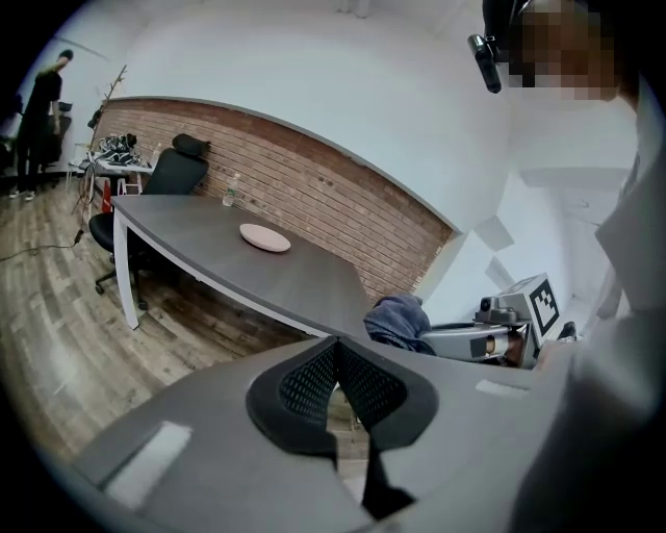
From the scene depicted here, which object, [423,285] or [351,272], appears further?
[423,285]

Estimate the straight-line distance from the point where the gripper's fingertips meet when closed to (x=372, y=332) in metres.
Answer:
0.069

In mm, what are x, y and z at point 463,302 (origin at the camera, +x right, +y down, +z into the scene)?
(1200, 371, 1205)

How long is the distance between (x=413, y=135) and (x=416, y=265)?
1.008m

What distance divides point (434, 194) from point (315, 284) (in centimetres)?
102.5

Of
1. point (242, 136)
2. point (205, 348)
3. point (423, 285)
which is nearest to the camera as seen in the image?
point (205, 348)

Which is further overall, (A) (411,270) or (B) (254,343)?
(A) (411,270)

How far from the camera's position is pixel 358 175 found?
103.9 cm

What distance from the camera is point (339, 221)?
1133 mm

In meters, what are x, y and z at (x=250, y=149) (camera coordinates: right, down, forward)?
(-0.629, -0.842, 0.929)

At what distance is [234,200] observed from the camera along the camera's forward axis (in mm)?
1035

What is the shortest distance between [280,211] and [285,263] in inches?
24.22

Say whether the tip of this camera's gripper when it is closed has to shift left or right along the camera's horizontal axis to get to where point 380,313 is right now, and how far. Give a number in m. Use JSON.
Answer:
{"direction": "right", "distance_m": 0.043}

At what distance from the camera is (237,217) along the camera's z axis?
2.774 ft

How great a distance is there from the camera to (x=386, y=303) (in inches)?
6.96

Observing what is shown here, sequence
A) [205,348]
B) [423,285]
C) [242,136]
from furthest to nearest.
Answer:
[423,285], [242,136], [205,348]

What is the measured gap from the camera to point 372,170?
102.9 centimetres

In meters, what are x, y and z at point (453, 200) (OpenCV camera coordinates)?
(0.876, -0.465, 0.959)

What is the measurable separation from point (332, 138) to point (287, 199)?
51.0cm

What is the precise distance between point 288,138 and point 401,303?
50.03 inches

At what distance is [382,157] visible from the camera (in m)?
0.874

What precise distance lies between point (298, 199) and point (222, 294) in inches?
40.66

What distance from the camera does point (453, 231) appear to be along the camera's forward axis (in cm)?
118.3

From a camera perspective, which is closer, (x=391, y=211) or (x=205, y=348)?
(x=205, y=348)

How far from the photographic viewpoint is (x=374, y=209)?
1.119m

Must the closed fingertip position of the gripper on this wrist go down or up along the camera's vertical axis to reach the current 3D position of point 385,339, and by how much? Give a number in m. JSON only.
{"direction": "down", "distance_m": 0.027}

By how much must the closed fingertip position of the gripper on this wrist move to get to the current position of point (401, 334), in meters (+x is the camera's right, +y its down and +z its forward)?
(0.060, 0.020, 0.036)
